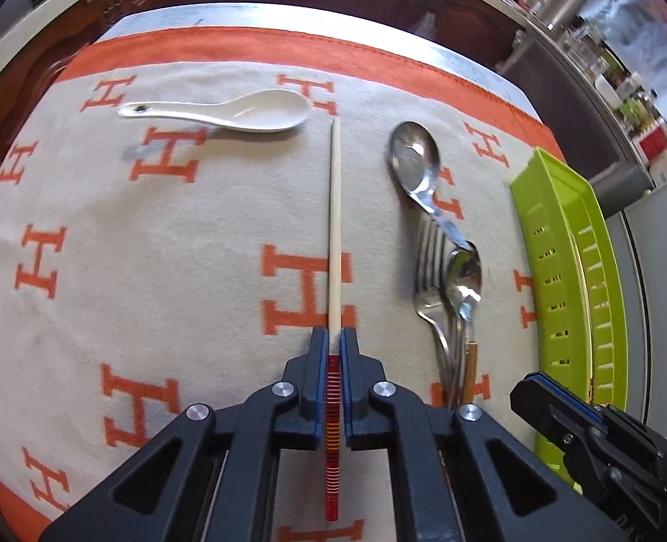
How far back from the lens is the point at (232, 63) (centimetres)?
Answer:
Somewhere near 17.2 centimetres.
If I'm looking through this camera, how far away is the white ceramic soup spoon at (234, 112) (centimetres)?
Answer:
Looks like 14.9 centimetres.
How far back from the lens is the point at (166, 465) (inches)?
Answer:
About 1.9 inches from the camera.
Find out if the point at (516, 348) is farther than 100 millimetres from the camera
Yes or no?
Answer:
Yes
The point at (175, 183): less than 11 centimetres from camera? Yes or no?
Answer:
No
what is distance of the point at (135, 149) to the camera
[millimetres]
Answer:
It's 133 millimetres away.
